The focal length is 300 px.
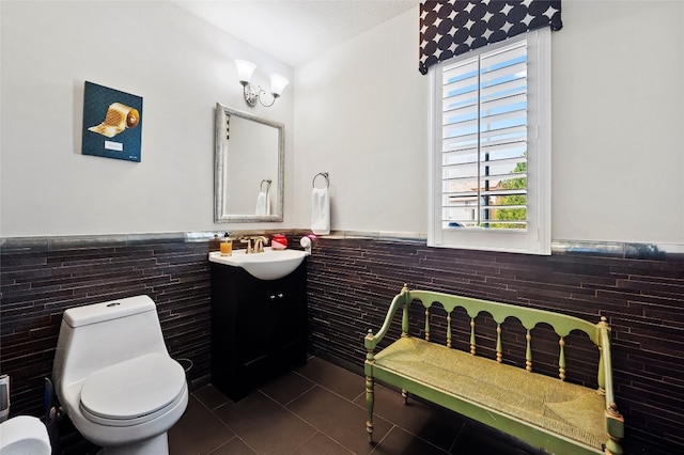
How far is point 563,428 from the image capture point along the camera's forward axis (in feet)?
3.68

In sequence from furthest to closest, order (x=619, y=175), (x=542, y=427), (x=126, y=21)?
(x=126, y=21), (x=619, y=175), (x=542, y=427)

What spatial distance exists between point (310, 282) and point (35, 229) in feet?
5.65

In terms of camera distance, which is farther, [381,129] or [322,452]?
[381,129]

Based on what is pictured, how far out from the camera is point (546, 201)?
1.51 metres

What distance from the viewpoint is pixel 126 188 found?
1.77m

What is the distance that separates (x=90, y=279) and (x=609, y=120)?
2.75 metres

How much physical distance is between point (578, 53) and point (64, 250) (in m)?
2.77

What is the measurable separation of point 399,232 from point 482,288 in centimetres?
63

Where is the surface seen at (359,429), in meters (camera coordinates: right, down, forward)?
(0.10, 1.15, 1.69)

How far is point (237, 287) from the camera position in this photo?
193cm

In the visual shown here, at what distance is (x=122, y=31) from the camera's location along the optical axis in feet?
5.72

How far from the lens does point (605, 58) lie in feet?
4.51

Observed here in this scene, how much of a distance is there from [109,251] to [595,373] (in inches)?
102

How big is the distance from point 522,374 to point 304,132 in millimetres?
2328

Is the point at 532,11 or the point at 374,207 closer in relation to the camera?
the point at 532,11

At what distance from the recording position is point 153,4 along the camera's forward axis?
1.87 meters

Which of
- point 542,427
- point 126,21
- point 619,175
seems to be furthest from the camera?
point 126,21

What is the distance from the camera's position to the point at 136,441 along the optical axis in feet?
3.84

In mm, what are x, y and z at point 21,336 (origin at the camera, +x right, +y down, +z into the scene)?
(-1545, 529, 1437)

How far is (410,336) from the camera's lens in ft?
6.35

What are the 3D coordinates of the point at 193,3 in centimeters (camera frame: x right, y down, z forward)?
(-97, -147, 195)
